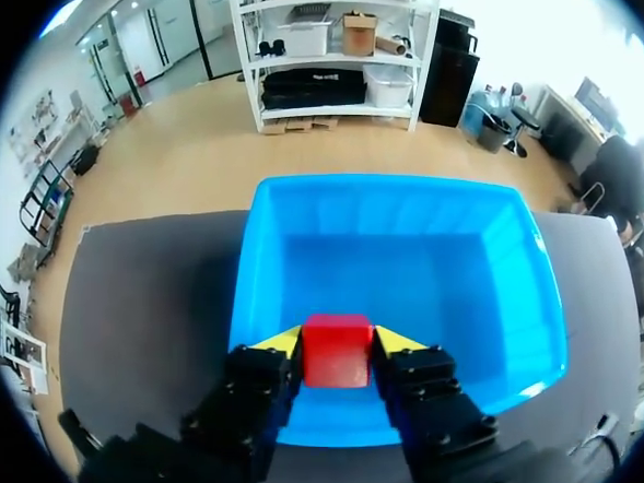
The distance separating the red cube at (337, 353) and the point at (373, 399) is roughly 8.9 centimeters.
The segment joining the blue plastic box at (253, 260) and the point at (303, 202) has a length of 6.3 centimeters.
Looking through the camera, the blue plastic box at (253, 260) is about 13.2 centimeters away.
From the viewpoint of this photo, the point at (375, 84) is 119.9 centimeters away.
